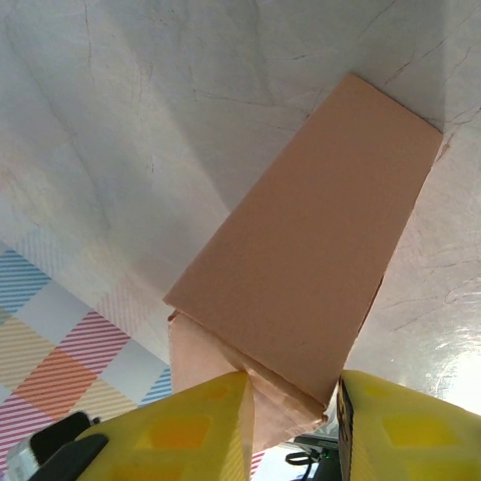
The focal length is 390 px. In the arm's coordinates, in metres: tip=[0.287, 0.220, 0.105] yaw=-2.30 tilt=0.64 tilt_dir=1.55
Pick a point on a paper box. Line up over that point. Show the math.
Paper box: at (272, 301)
Where the gripper would land: (295, 390)
Gap right in the image ≈ -0.011 m
Gap up in the image ≈ 0.018 m
Image right, in the arm's axes = (cos(yaw), sin(yaw)) = (cos(-2.30), sin(-2.30)) = (-0.666, -0.746)
Image up, in the arm's axes = (-sin(yaw), cos(yaw)) = (0.746, -0.666)
Move = gap right × image right + gap up × image up = -0.011 × (-0.666, -0.746) + 0.018 × (0.746, -0.666) = (0.021, -0.004) m
Target = tip + move = (0.287, 0.220) + (0.021, -0.004) = (0.308, 0.216) m
Length of the move = √(0.021² + (-0.004)²) = 0.021 m
Lined up already (within 0.02 m)? 0.021 ≥ 0.02, so no
